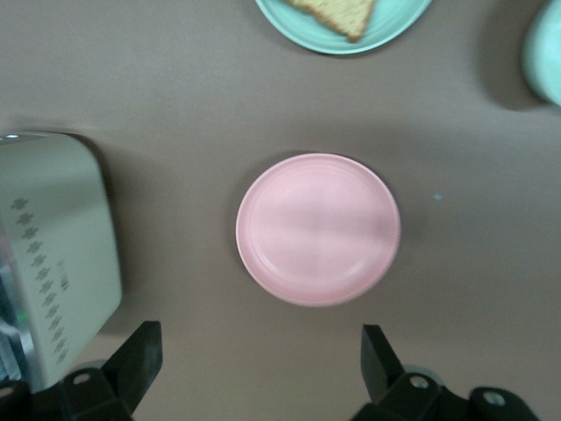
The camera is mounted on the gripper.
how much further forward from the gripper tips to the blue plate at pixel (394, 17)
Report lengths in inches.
8.0 inches

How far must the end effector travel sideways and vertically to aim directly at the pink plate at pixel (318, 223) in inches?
right 2.1 inches, up 1.1 inches

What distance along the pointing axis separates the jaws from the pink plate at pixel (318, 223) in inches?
10.6 inches

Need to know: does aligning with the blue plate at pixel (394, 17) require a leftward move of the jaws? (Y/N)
N

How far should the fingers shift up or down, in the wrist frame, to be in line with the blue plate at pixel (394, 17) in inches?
up 9.7 inches

